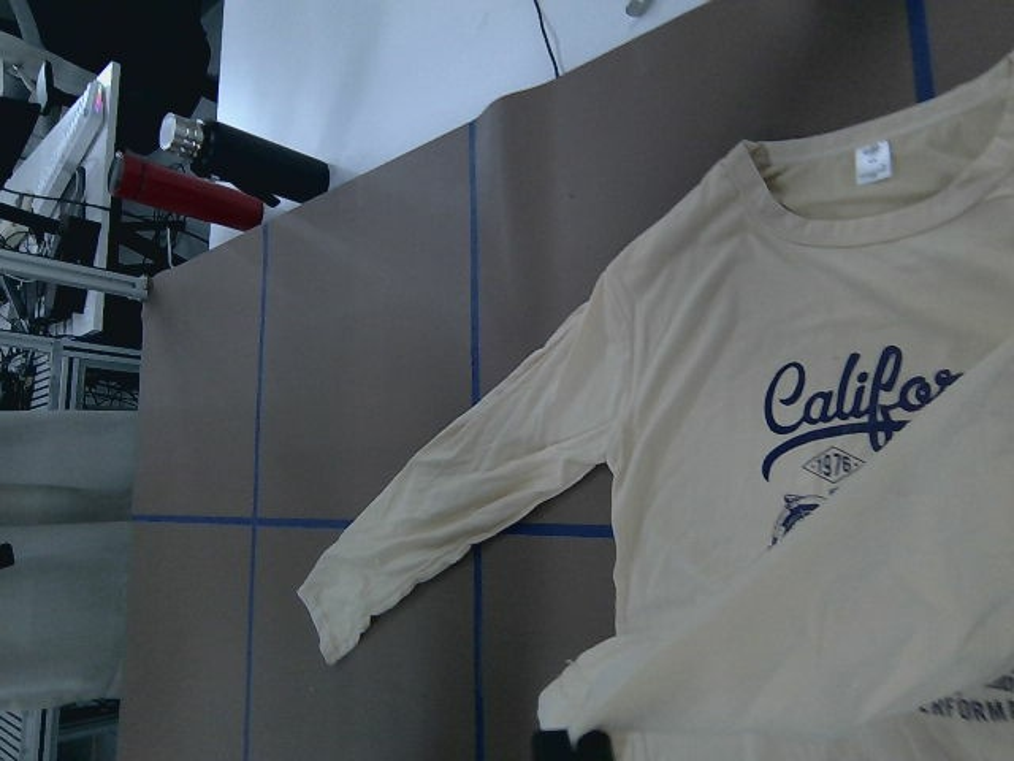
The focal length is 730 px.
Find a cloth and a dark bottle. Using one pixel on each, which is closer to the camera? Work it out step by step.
Cloth: pixel (783, 371), depth ~ 49.3 cm
Dark bottle: pixel (262, 167), depth ~ 100.3 cm
Comparison: 49.3 < 100.3
Answer: cloth
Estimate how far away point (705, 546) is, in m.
0.51
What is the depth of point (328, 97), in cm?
114.1
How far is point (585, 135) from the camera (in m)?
0.64
